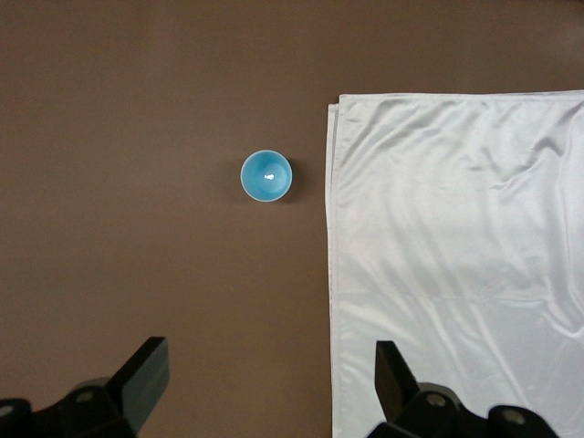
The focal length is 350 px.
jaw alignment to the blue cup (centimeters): 3.5 to the left, then 10.7 up
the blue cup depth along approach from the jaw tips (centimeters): 41.7
